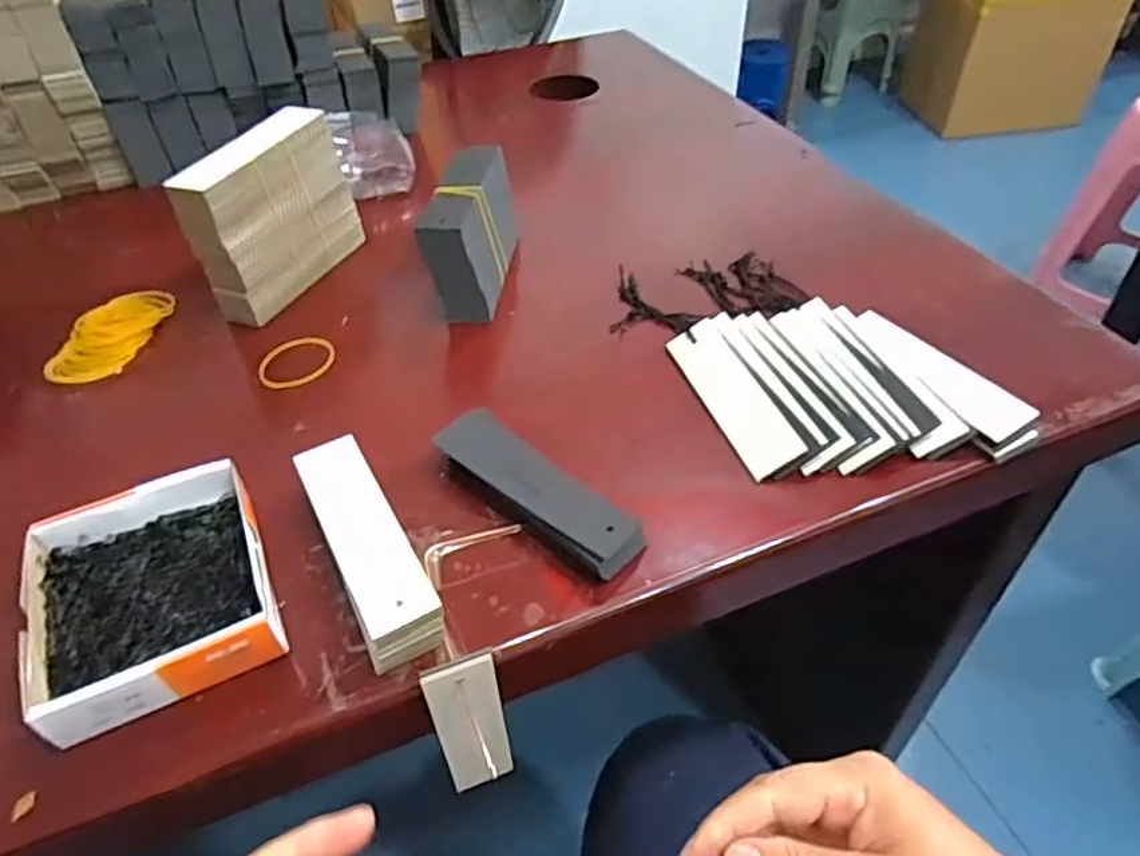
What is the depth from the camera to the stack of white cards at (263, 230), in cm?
54.1
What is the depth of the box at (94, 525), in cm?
35.5
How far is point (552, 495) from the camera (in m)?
0.391
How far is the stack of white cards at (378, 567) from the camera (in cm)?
37.3
